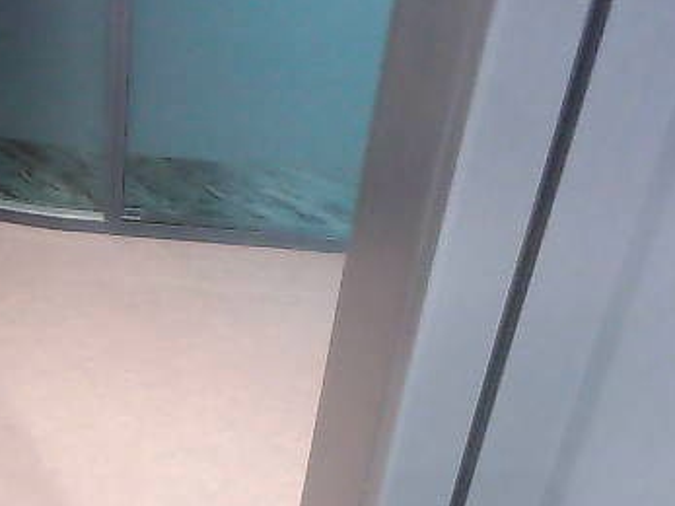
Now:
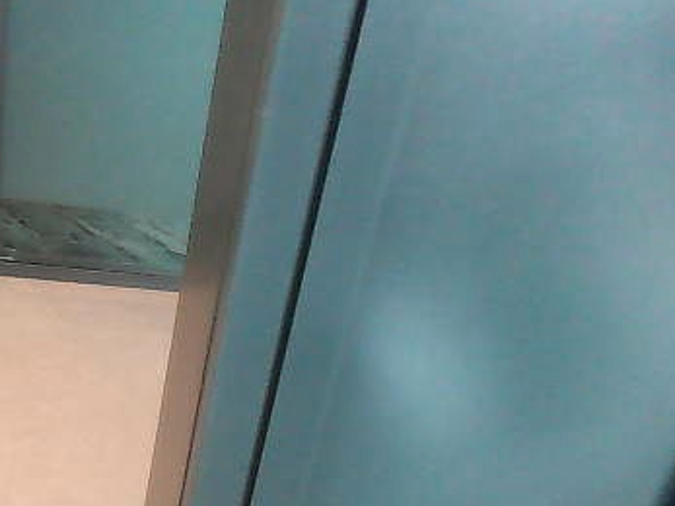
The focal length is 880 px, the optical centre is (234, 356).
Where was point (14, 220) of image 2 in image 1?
[141, 183]
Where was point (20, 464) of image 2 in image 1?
[150, 416]
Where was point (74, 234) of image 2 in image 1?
[202, 199]
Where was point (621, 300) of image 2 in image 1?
out of view
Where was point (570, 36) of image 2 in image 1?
out of view
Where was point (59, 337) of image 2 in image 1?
[188, 297]
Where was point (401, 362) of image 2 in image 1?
out of view
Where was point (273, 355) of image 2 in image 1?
out of view
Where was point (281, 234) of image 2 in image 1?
out of view
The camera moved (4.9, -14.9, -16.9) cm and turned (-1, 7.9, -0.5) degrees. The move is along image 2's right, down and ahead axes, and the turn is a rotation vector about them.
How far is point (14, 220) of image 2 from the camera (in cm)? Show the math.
Match in image 1: (141, 183)
Lens distortion: small
With the camera's turn undone = (141, 183) rotated by (1, -7.9, 0.5) degrees = (17, 161)
Disparity in y = 161 - 220 = -59 px
Pixels from centre = 161 - 356 = -195 px
Depth = (focal length * move down - pixels from centre * move ahead) / disparity = (880 * (-14.9) - (-195) * (-16.9)) / (-59) = (-13112 - 3295.5) / (-59) = -16407.5 / (-59) = 278.1 cm
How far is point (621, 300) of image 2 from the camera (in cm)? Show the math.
Match in image 1: out of view, so can't triangulate
Estimated depth ~ 38.6 cm
